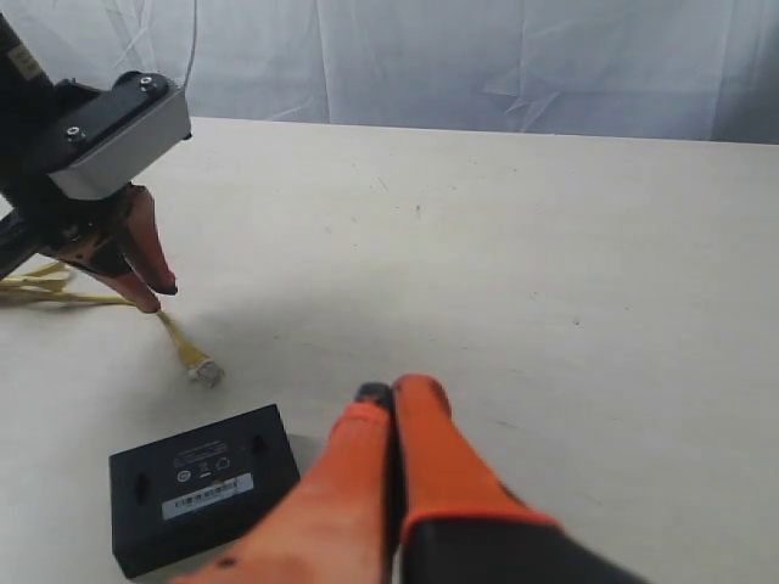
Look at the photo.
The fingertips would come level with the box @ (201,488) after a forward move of 12.6 cm.
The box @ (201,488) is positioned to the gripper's left.
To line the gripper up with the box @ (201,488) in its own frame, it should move 8.7 cm to the left and 12.0 cm down.
